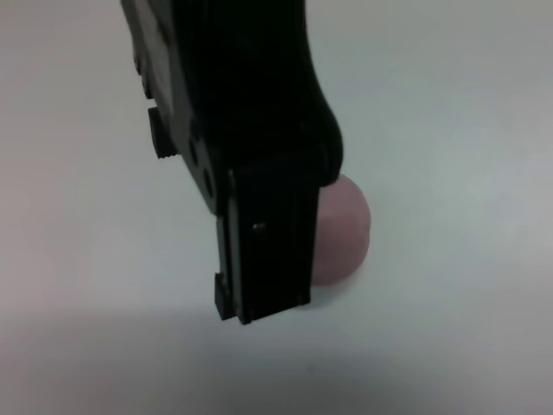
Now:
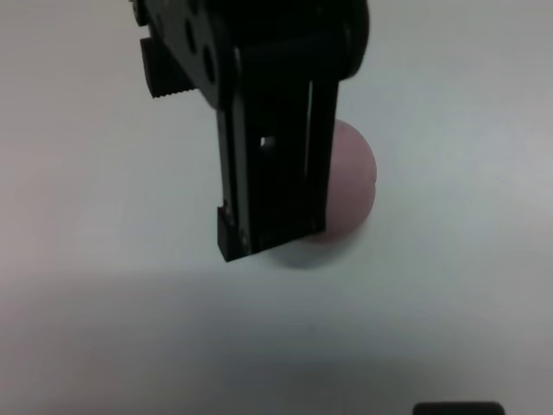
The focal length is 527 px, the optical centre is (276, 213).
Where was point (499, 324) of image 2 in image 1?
[484, 359]
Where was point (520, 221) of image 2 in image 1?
[503, 261]
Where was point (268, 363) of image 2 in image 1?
[264, 393]
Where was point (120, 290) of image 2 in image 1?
[124, 320]
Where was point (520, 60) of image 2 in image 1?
[504, 109]
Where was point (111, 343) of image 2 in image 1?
[115, 372]
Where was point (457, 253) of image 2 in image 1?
[444, 290]
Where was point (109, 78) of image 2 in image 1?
[117, 119]
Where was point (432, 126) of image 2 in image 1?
[421, 169]
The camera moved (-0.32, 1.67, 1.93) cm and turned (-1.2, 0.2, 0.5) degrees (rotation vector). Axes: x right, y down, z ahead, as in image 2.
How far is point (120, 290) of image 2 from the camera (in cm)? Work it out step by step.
Match in image 1: (124, 320)
Lens distortion: small
Corrected for the turn = (124, 320) rotated by (1.2, -0.2, -0.5) degrees = (124, 310)
Disparity in y = 310 − 290 = 20 px
Pixels from centre = 310 − 213 = 97 px
Depth = (focal length × move down − pixels from centre × move ahead) / disparity = (527 × 1.67 − 97 × 1.93) / 20 = (880.09 − 187.21) / 20 = 692.88 / 20 = 34.6 cm
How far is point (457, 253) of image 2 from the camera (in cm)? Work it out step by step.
Match in image 1: (444, 290)
Lens distortion: small
Corrected for the turn = (444, 290) rotated by (1.2, -0.2, -0.5) degrees = (442, 277)
Disparity in y = 277 − 253 = 24 px
Pixels from centre = 277 − 213 = 64 px
Depth = (focal length × move down − pixels from centre × move ahead) / disparity = (527 × 1.67 − 64 × 1.93) / 24 = (880.09 − 123.52) / 24 = 756.57 / 24 = 31.5 cm
